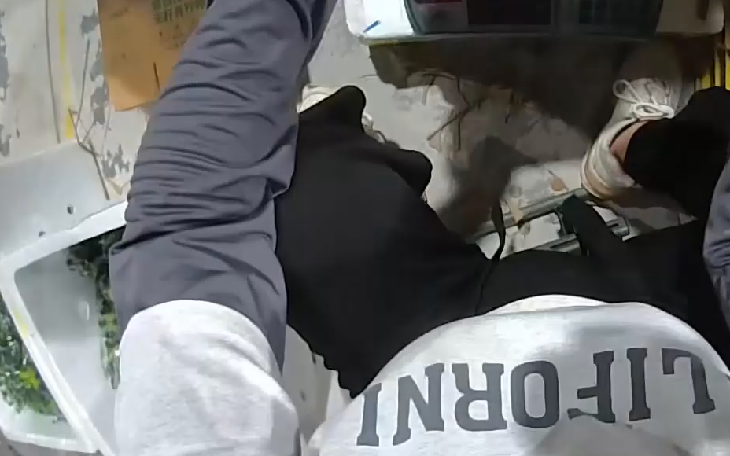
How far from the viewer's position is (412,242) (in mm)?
363

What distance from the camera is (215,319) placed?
0.229 m

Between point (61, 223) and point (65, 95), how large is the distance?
280 mm

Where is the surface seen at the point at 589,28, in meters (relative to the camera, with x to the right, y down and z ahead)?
(0.246, -0.229, 0.471)

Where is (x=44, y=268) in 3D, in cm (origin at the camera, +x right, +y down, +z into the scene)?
(-48.9, 5.6, 61.5)

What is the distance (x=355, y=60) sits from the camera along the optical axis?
2.207 ft

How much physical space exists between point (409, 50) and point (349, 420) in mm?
550

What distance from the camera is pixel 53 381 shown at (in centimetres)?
63.5

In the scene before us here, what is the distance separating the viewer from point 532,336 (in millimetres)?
240

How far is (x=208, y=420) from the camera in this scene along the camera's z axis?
193 mm

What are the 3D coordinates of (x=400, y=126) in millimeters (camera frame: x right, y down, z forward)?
(50, -146, 689)

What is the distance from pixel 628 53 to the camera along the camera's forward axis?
0.552 m

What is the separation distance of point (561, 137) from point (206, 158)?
0.543 m

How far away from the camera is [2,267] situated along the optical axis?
564mm

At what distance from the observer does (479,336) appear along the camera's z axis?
0.244m
